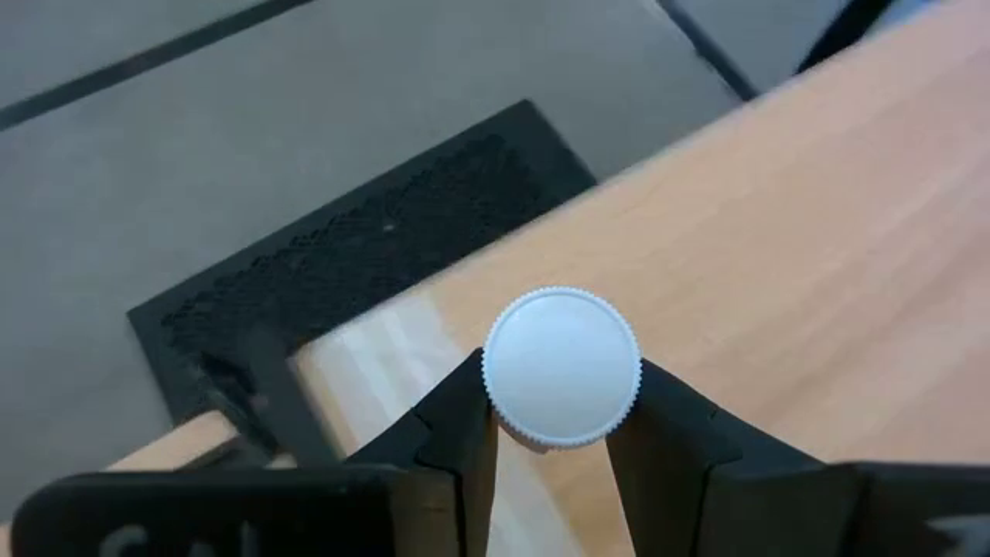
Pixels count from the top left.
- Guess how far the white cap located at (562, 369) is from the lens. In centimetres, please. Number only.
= 8.4
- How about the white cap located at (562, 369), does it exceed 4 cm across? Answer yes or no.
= no
